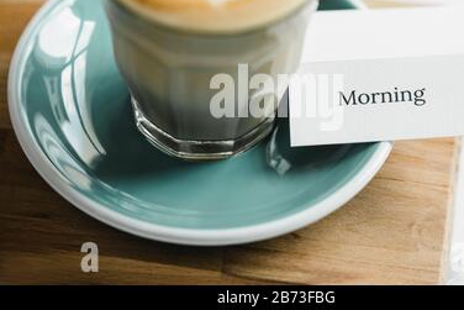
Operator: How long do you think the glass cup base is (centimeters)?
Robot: 4.9 cm
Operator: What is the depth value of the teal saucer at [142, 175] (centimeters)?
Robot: 39.6 cm
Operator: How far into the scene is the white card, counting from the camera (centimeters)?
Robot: 40.3 cm
